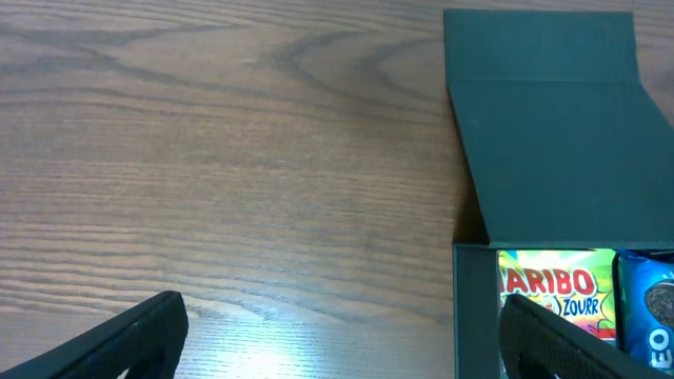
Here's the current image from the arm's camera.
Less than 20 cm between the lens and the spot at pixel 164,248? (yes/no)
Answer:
No.
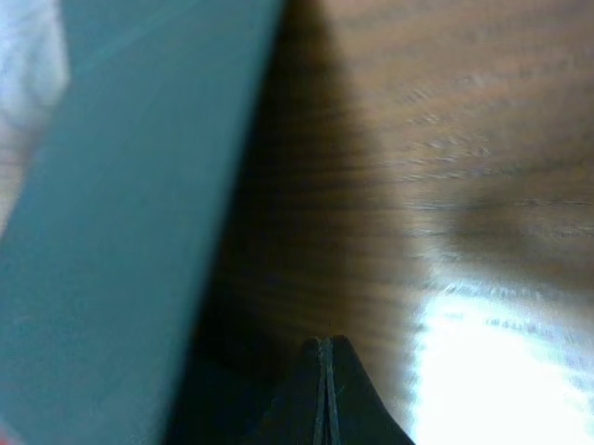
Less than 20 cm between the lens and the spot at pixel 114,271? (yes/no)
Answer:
Yes.
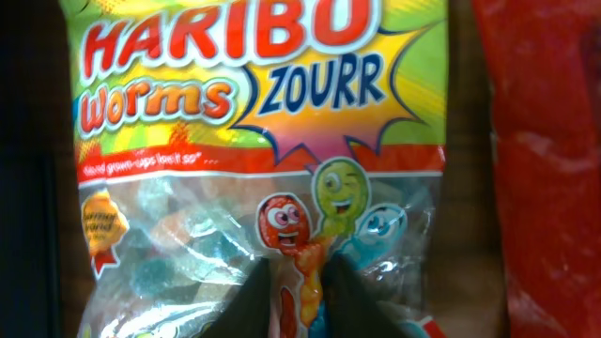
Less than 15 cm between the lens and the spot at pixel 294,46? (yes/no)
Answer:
Yes.
